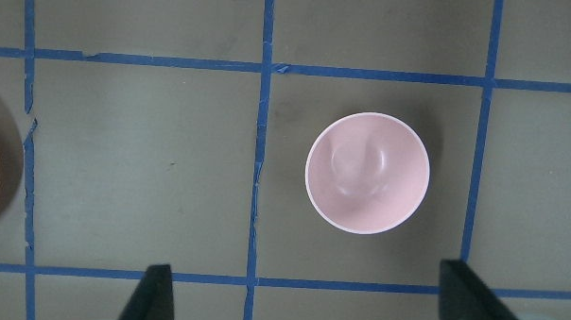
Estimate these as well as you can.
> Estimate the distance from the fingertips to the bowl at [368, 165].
32.5 centimetres.
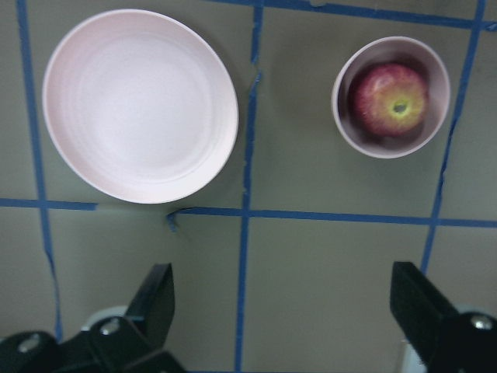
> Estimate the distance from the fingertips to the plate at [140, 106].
30.1 centimetres.
